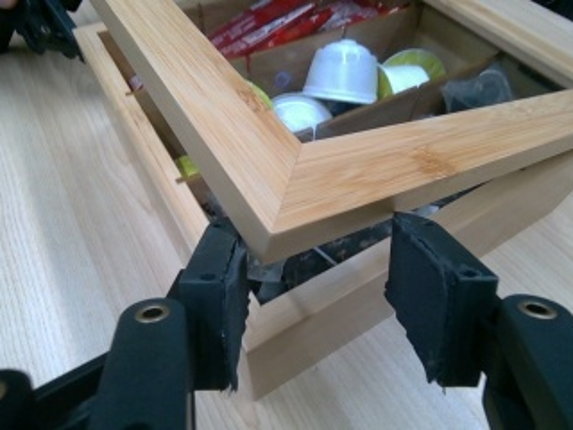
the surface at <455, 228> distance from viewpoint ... 15.6 centimeters
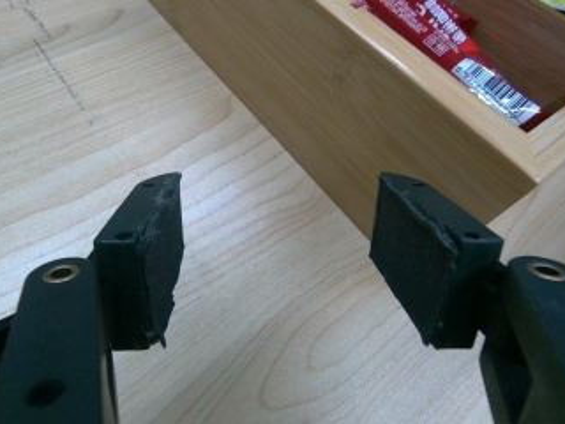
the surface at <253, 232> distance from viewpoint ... 16.4 centimeters
